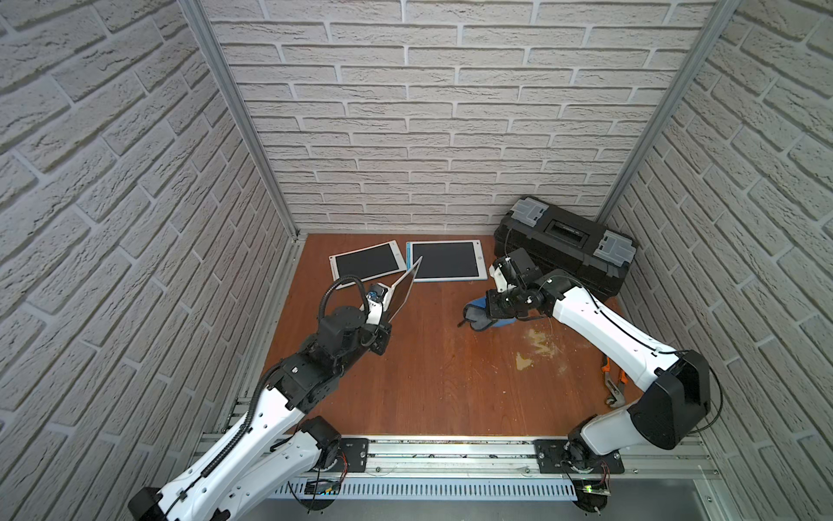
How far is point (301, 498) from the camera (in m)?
0.701
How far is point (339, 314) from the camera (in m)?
0.527
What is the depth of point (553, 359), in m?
0.917
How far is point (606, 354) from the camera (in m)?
0.510
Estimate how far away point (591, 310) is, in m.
0.524
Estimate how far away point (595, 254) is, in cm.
93.5
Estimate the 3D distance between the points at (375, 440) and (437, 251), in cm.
64.9
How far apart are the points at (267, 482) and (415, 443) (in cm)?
35.5
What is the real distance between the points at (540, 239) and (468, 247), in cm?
28.5
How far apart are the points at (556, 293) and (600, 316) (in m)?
0.076
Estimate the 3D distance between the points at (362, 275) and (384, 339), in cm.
49.3
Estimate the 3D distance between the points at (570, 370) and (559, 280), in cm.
45.2
